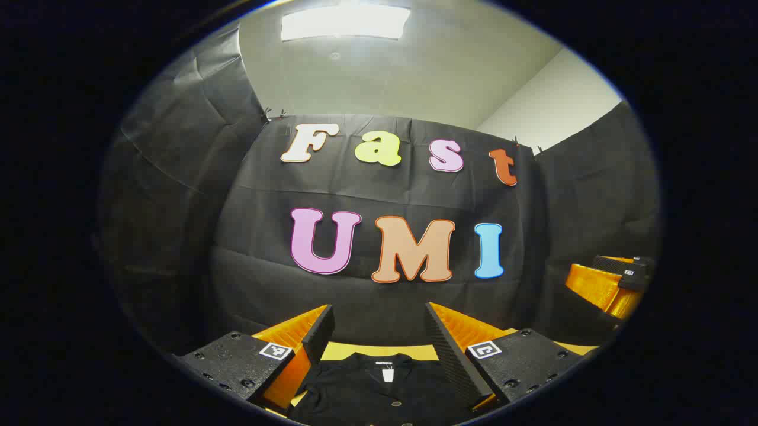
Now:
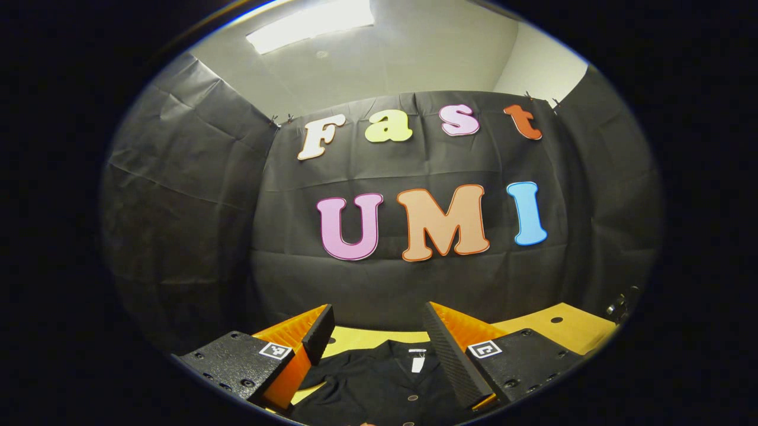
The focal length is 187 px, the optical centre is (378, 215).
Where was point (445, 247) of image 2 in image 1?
[412, 273]
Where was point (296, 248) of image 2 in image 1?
[262, 252]
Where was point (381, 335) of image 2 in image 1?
[347, 348]
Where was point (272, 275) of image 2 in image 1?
[232, 276]
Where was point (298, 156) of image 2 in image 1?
[282, 157]
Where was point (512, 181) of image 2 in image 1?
[481, 222]
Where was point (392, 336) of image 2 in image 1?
[358, 350]
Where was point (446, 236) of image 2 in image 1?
[415, 263]
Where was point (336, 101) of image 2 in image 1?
[332, 109]
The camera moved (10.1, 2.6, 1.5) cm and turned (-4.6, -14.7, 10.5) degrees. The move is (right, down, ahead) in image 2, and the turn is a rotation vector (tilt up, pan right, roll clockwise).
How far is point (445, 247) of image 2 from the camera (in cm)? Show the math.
Match in image 1: (412, 273)
Lens distortion: too large to triangulate
Depth ≈ 63.1 cm
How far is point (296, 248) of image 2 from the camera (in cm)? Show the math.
Match in image 1: (262, 252)
Lens distortion: too large to triangulate
Depth ≈ 78.9 cm
